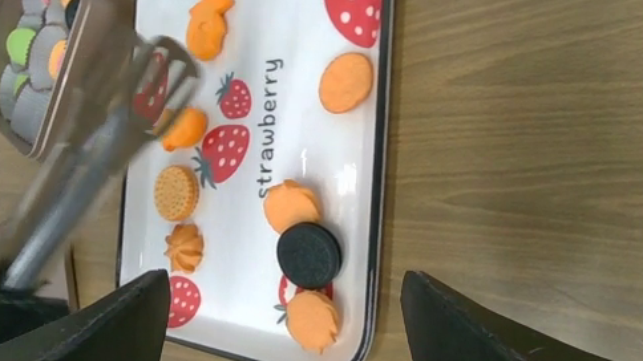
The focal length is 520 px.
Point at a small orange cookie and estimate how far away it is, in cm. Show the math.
Location: (176, 189)
Edge pixels: (176, 166), (176, 220)
Size in the image = 220 - 166 = 54 px
True size ~ 4.6 cm
Depth = focal length * true size / size in the image = 520 * 4.6 / 54 = 44.3 cm
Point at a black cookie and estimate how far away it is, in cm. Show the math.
Location: (308, 248)
Edge pixels: (308, 223), (308, 288)
Size in the image = 288 - 223 = 65 px
True size ~ 4.4 cm
Depth = focal length * true size / size in the image = 520 * 4.4 / 65 = 35.2 cm
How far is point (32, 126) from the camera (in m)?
0.567
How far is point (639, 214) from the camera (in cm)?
25.6
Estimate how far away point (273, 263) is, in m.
0.389
